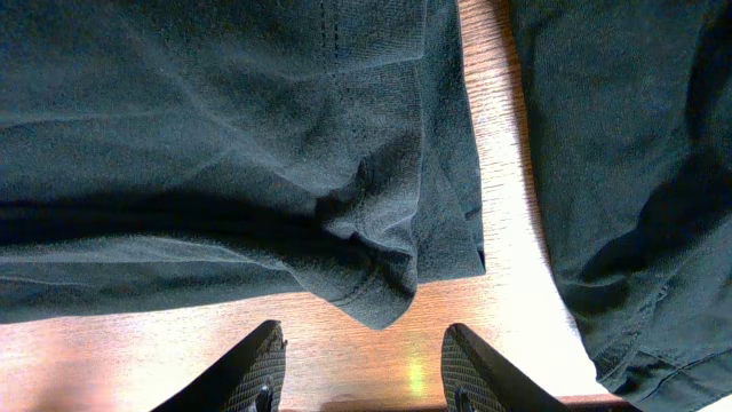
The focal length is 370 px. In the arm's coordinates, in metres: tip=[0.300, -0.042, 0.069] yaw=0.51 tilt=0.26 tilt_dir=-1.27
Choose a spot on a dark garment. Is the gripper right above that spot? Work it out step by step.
Dark garment: pixel (184, 116)
Going straight down, the gripper lands at: (370, 211)
Error right in the picture: about -0.070 m
Error up in the picture: about 0.026 m
Picture right, in the arm's axes = (cos(yaw), sin(yaw)) = (cos(0.51), sin(0.51)) = (0.873, 0.488)
Picture up, in the arm's axes = (-sin(yaw), cos(yaw)) = (-0.488, 0.873)
Move = error right * picture right + error up * picture up = -0.070 * (0.873, 0.488) + 0.026 * (-0.488, 0.873) = (-0.074, -0.011) m
New position = tip + move = (0.300, -0.042) + (-0.074, -0.011) = (0.226, -0.053) m
Distance to move = sqrt((-0.074)^2 + (-0.011)^2) = 0.075 m
Lined up (within 0.02 m)? 0.075 >= 0.02, so no
